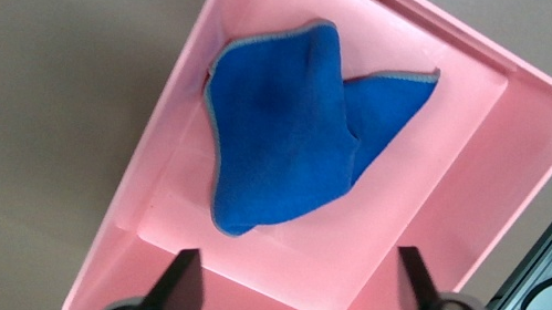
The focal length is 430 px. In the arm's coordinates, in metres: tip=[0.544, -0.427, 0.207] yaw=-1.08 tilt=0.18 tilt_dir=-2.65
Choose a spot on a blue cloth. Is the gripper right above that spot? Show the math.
Blue cloth: at (298, 131)
Spot straight below the gripper: (311, 125)
Offset right in the picture ≈ -0.011 m
Offset up in the picture ≈ -0.008 m
Picture right, in the arm's axes = (cos(yaw), sin(yaw)) = (cos(-1.08), sin(-1.08)) = (0.471, -0.882)
Picture up, in the arm's axes = (-sin(yaw), cos(yaw)) = (0.882, 0.471)
Move = offset right × picture right + offset up × picture up = -0.011 × (0.471, -0.882) + (-0.008) × (0.882, 0.471) = (-0.012, 0.006) m
New position = tip + move = (0.544, -0.427) + (-0.012, 0.006) = (0.532, -0.421) m
Distance to move = √((-0.012)² + 0.006²) = 0.013 m
Lined up (within 0.02 m)? 0.013 < 0.02, so yes
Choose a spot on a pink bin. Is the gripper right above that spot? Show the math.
Pink bin: at (302, 290)
Spot straight below the gripper: (311, 125)
Offset right in the picture ≈ -0.015 m
Offset up in the picture ≈ -0.194 m
Picture right, in the arm's axes = (cos(yaw), sin(yaw)) = (cos(-1.08), sin(-1.08)) = (0.471, -0.882)
Picture up, in the arm's axes = (-sin(yaw), cos(yaw)) = (0.882, 0.471)
Move = offset right × picture right + offset up × picture up = -0.015 × (0.471, -0.882) + (-0.194) × (0.882, 0.471) = (-0.178, -0.078) m
New position = tip + move = (0.544, -0.427) + (-0.178, -0.078) = (0.366, -0.505) m
Distance to move = √((-0.178)² + (-0.078)²) = 0.194 m
Lined up (within 0.02 m)? 0.194 ≥ 0.02, so no
